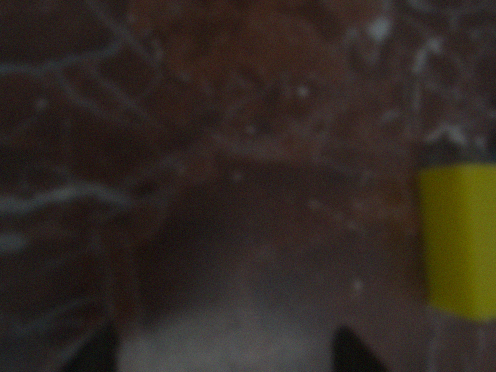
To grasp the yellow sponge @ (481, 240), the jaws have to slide right.
